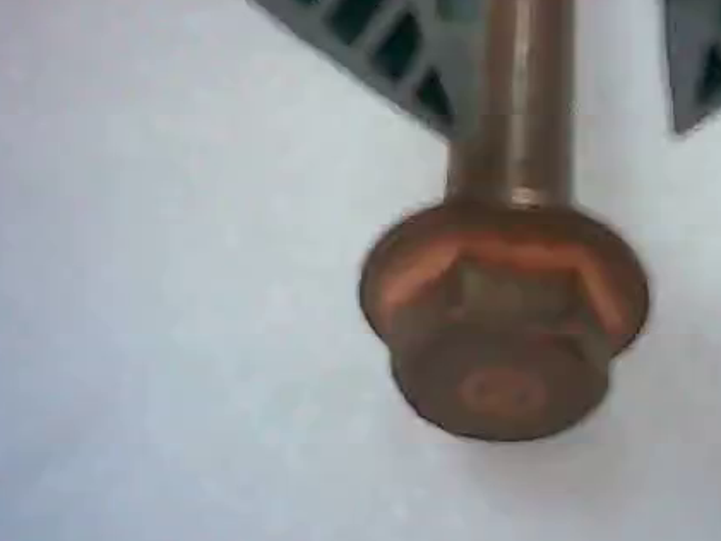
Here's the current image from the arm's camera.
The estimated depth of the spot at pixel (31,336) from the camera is 162 millimeters.
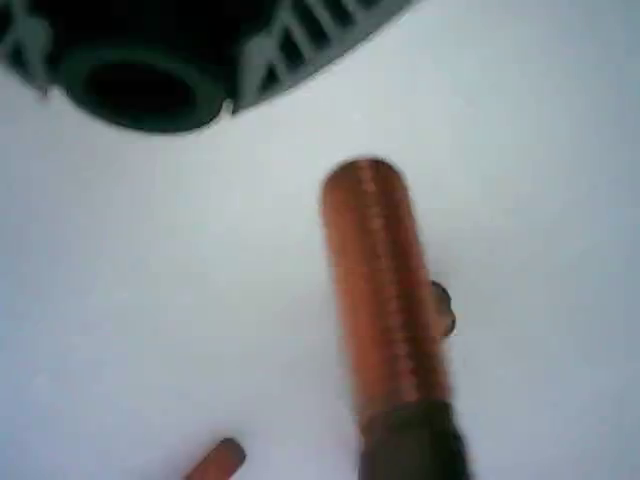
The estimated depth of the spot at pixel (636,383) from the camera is 215 millimeters.
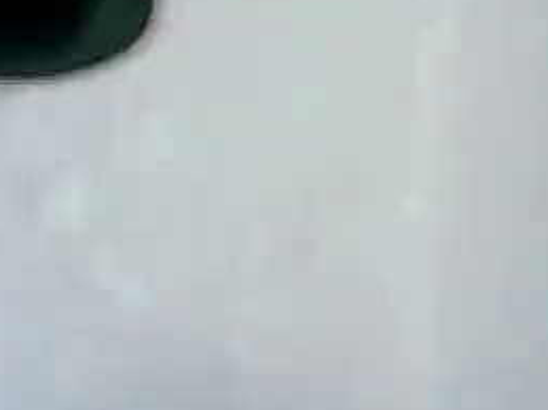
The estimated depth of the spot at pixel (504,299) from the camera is 201 millimeters.
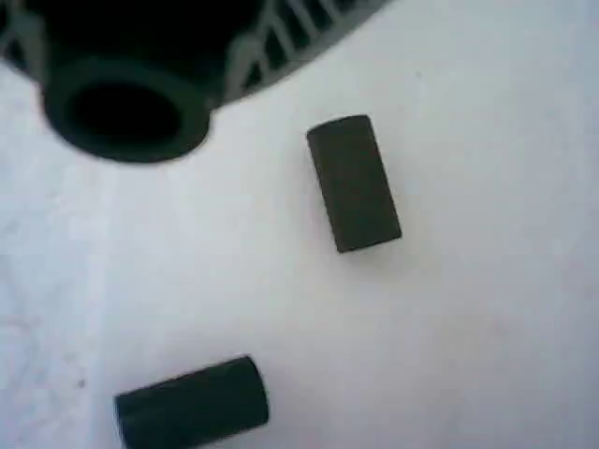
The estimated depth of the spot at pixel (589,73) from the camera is 240 millimeters.
